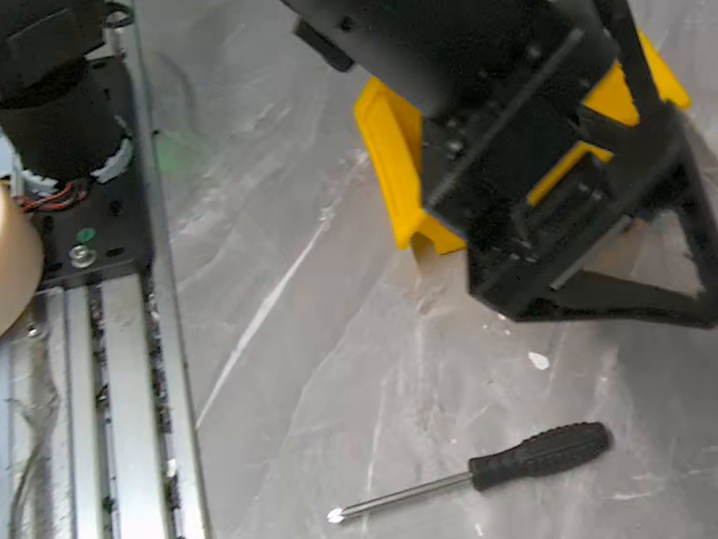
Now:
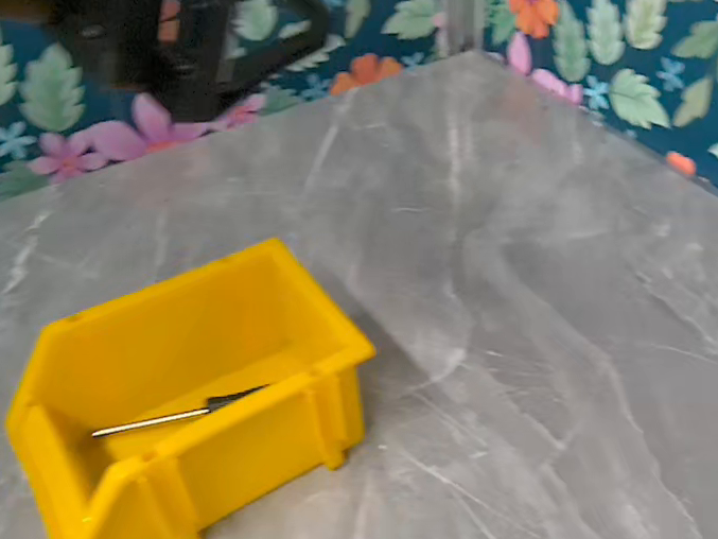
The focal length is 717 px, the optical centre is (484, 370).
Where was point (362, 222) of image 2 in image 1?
[675, 2]
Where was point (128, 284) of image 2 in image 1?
hidden
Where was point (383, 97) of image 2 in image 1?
out of view
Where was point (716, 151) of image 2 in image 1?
out of view
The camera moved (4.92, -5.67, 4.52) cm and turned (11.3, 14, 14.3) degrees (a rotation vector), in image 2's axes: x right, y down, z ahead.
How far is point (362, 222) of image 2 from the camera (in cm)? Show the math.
Match in image 1: (675, 2)
Lens distortion: small, but non-square pixels can throw off triangulation
Estimated depth ≈ 61.3 cm
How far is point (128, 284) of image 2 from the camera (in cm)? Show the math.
Match in image 1: hidden, so can't triangulate
Estimated depth ≈ 54.2 cm
